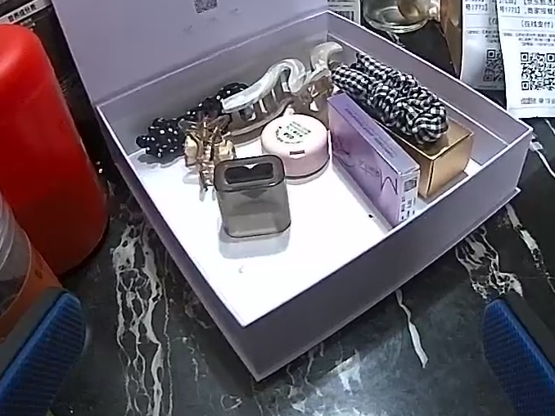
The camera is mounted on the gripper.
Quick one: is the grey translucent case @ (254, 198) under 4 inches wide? yes
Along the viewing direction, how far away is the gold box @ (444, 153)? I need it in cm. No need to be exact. 32 centimetres
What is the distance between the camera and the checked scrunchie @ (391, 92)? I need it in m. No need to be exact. 0.32 metres
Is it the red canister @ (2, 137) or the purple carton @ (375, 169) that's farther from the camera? the purple carton
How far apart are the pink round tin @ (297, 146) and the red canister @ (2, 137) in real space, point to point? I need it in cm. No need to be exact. 20 centimetres
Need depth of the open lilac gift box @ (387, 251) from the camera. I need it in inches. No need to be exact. 10 inches
